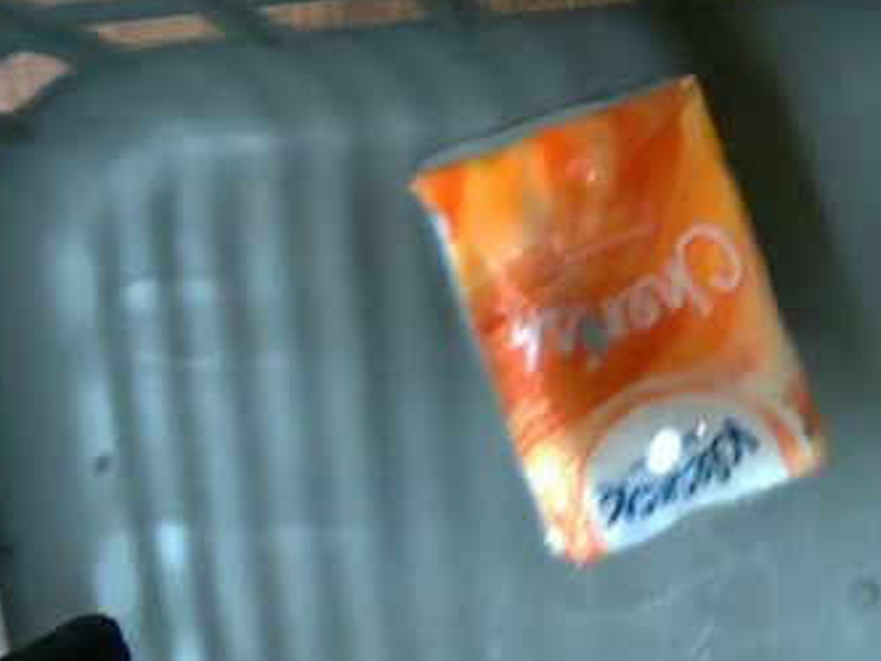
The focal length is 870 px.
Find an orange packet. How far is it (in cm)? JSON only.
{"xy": [619, 319], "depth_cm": 14.4}
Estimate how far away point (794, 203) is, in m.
0.171
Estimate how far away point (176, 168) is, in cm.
18.0
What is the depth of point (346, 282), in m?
0.183
